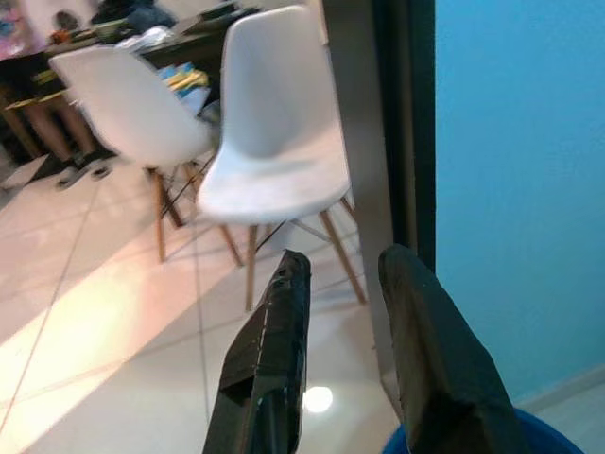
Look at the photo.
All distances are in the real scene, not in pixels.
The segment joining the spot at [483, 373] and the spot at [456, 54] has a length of 30 cm.
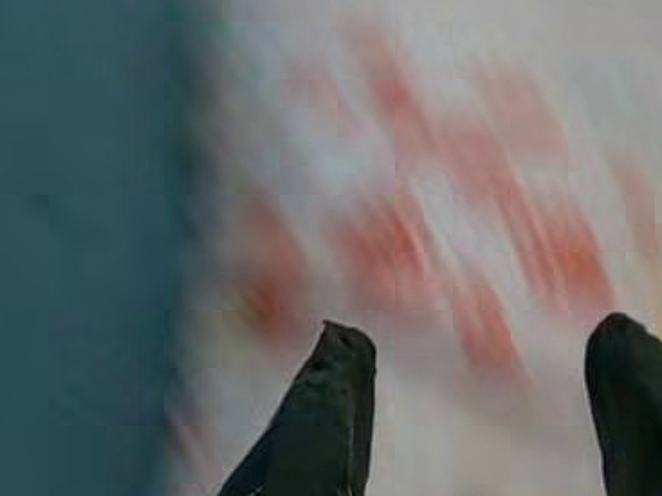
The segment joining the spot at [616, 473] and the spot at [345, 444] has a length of 3 cm.
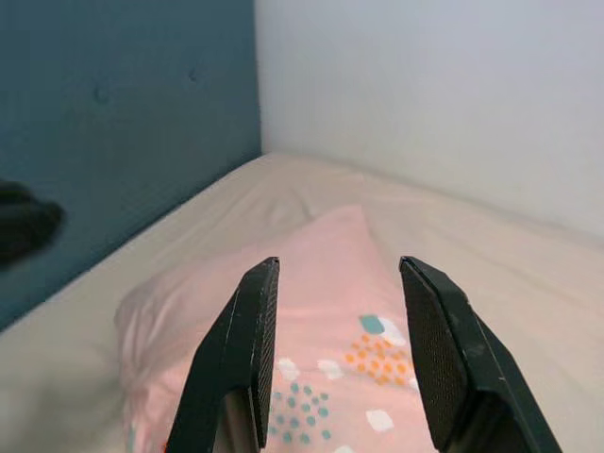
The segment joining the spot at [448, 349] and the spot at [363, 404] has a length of 25 cm.
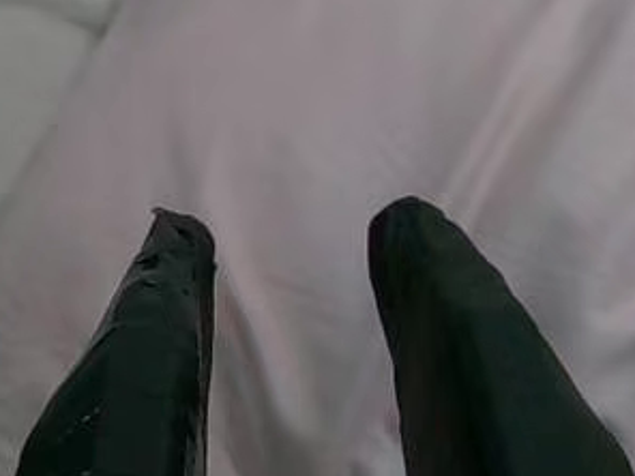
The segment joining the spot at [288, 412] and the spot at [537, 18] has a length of 13 cm.
